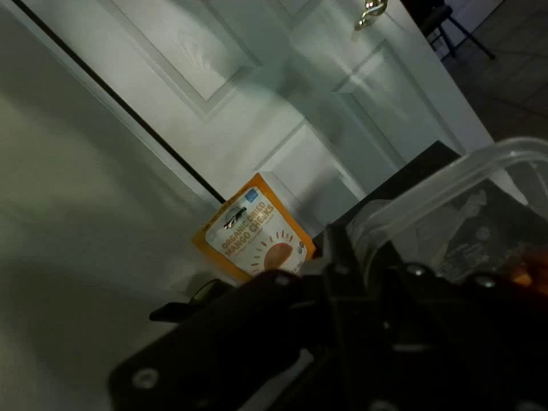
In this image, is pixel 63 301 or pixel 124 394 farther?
pixel 63 301

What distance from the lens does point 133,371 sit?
8.5 cm

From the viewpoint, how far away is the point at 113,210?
75.4 centimetres

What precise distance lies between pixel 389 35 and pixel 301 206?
604 millimetres

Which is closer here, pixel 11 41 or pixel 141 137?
pixel 11 41

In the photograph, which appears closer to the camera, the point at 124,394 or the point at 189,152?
the point at 124,394

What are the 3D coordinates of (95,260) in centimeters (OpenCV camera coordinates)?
(-26.7, 8.3, 63.0)

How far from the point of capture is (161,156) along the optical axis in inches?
43.05

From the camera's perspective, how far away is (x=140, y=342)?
59.4 centimetres

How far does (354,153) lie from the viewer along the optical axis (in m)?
1.37

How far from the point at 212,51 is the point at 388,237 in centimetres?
108.8

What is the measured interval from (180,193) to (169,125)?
0.680 ft

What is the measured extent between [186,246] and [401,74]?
91.3cm

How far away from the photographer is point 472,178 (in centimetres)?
15.1

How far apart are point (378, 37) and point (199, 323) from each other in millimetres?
1357

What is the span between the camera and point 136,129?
3.460 ft

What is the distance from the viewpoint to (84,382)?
0.48m

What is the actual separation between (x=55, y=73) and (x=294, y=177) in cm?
70.7

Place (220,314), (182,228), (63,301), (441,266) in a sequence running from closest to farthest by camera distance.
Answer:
(220,314)
(441,266)
(63,301)
(182,228)

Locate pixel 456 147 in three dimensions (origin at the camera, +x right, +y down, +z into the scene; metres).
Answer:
(0.673, -0.213, 1.538)

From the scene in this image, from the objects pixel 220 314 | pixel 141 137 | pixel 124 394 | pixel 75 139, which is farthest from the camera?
pixel 141 137

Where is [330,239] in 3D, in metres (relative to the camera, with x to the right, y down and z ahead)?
(0.021, 0.013, 0.154)

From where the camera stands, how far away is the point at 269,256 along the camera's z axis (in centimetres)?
68.6
